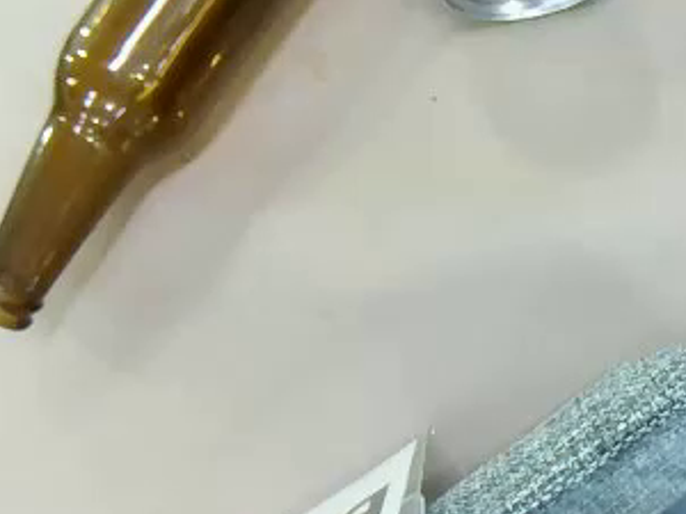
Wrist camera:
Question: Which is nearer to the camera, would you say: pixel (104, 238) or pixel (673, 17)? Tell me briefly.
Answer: Pixel (673, 17), it seems.

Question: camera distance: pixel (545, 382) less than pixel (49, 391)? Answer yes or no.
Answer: yes

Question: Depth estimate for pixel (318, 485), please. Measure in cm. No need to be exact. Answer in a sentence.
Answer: That's 26 cm.

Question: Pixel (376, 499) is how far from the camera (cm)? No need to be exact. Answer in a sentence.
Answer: Its depth is about 22 cm.

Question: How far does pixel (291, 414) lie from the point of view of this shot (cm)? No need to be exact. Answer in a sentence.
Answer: The camera is 26 cm from pixel (291, 414).

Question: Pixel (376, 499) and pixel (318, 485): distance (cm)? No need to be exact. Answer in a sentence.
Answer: They're about 5 cm apart.

